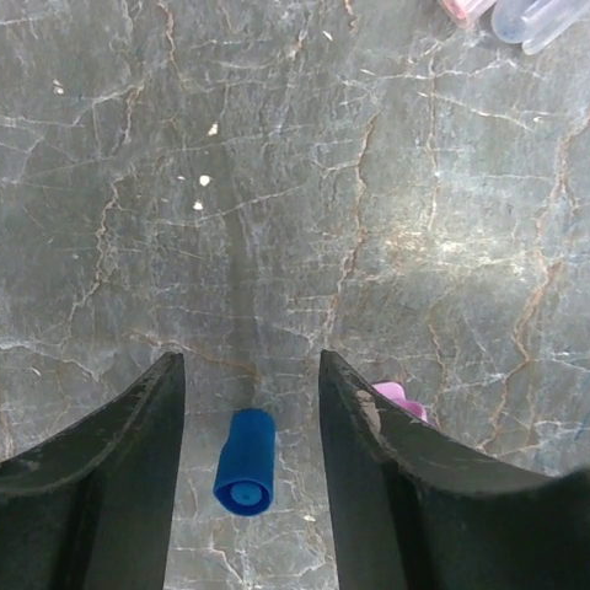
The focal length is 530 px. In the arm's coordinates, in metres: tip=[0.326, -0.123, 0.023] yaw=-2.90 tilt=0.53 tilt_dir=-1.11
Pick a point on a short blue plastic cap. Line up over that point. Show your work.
Short blue plastic cap: pixel (245, 461)
Spot straight below the gripper: (256, 341)
Gap right in the image: about -0.001 m
Gap up in the image: about -0.024 m
Image right, in the arm's axes = (cos(yaw), sin(yaw)) = (cos(-2.90), sin(-2.90)) = (-0.971, -0.239)
Image up, in the arm's axes = (-sin(yaw), cos(yaw)) = (0.239, -0.971)
Move = gap right * image right + gap up * image up = -0.001 * (-0.971, -0.239) + (-0.024) * (0.239, -0.971) = (-0.005, 0.024) m
Goal = tip + move = (0.326, -0.123) + (-0.005, 0.024) = (0.321, -0.099) m
Length of the move = sqrt((-0.005)^2 + 0.024^2) = 0.025 m
Lined up already (within 0.02 m)? 0.025 >= 0.02, so no
